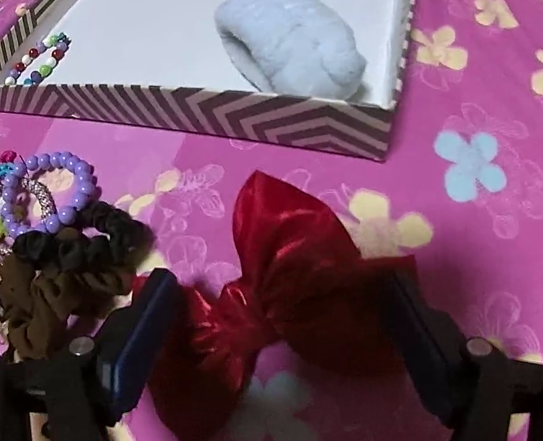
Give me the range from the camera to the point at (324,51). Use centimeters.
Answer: 13.3 centimeters
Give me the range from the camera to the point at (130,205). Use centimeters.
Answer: 16.7 centimeters
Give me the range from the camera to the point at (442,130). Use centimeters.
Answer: 14.9 centimeters
